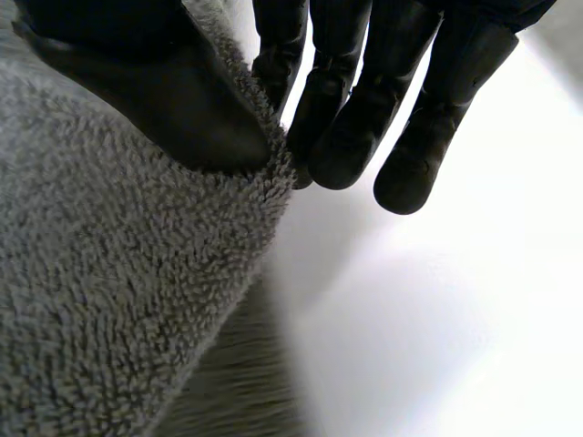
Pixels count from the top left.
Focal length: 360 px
- So how far away from us is the surface at 527,138 in this picture?
[a] 0.382 m
[b] 0.676 m
[c] 0.216 m
[d] 0.122 m
- a
- How much distance lies between the surface at 369,375 and the surface at 574,235, point to point?
[a] 0.170 m
[b] 0.272 m
[c] 0.434 m
- b
- When you look at this photo, can you tell me which of the two, the surface at 577,259 or the surface at 576,96, is positioned farther away from the camera that took it?
[a] the surface at 576,96
[b] the surface at 577,259
- a
